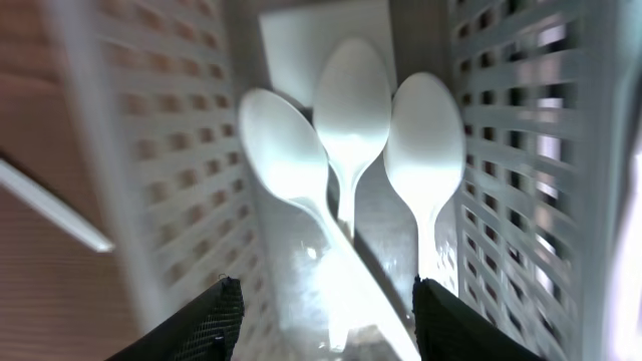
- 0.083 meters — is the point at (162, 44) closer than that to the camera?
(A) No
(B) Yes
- A
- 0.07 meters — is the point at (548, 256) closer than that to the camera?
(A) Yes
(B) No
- B
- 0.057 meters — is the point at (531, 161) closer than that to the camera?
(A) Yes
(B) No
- B
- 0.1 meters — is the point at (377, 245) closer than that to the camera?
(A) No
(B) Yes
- A
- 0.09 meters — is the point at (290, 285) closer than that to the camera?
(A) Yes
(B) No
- B
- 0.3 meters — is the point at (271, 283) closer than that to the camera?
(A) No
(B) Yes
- B
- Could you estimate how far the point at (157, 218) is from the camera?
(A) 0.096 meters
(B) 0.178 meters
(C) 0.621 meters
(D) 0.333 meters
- A
